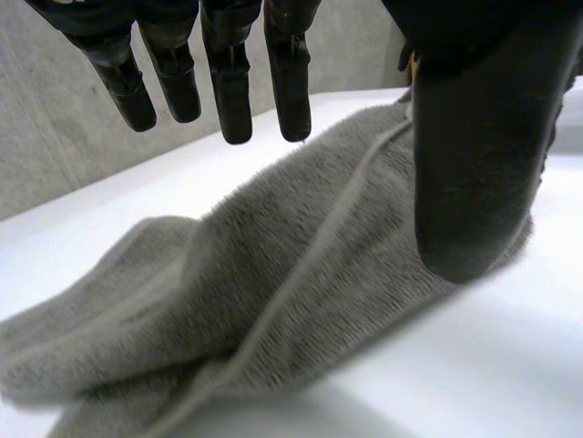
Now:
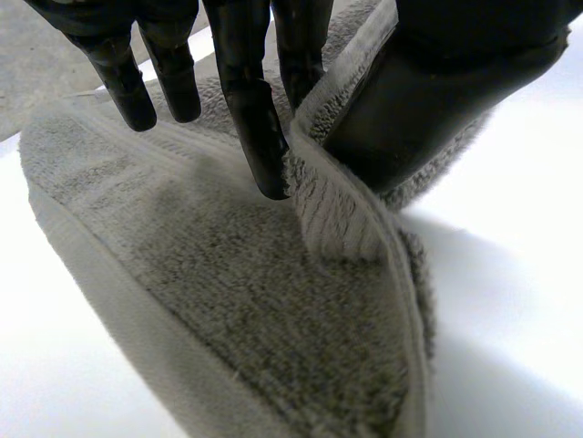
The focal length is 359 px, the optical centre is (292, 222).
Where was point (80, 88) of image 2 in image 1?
[43, 196]
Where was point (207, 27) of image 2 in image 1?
[177, 149]
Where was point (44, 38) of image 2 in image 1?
[17, 152]
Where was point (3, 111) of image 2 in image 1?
out of view
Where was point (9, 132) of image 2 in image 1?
out of view
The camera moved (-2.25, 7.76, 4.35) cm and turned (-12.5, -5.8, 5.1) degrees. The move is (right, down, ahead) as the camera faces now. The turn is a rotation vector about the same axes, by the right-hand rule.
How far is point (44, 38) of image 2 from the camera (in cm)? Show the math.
Same point in image 1: (17, 152)
Lens distortion: small
Corrected for the turn = (17, 152) rotated by (12.5, 5.8, -5.1) degrees = (48, 98)
Parallax in y = 98 - 38 = 60 px
Pixels from centre = 98 - 222 = -124 px
Depth = (focal length * move down - pixels from centre * move ahead) / parallax = (359 * 7.76 - (-124) * 4.35) / 60 = (2785.84 - (-539.4)) / 60 = 3325.24 / 60 = 55.4 cm
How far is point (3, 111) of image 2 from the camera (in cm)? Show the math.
Same point in image 1: out of view, so can't triangulate
Depth by eye ~ 53.9 cm
